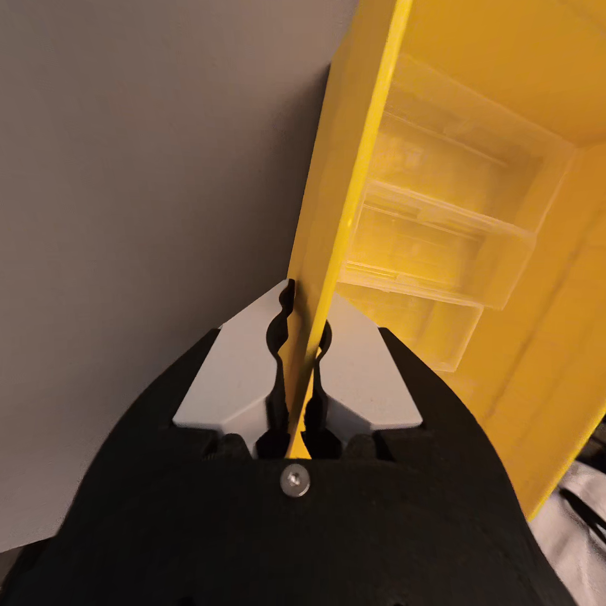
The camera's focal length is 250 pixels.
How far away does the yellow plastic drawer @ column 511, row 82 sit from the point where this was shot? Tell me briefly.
The yellow plastic drawer @ column 511, row 82 has a depth from the camera of 14.2 cm.
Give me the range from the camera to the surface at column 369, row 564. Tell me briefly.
The range from the camera to the surface at column 369, row 564 is 4.0 cm.
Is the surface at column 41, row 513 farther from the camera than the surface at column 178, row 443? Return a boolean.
true
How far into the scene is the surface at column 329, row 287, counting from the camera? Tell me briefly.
The distance between the lens and the surface at column 329, row 287 is 9.3 cm.
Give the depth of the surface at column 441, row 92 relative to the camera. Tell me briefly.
Along the camera's viewing axis, the surface at column 441, row 92 is 15.6 cm out.
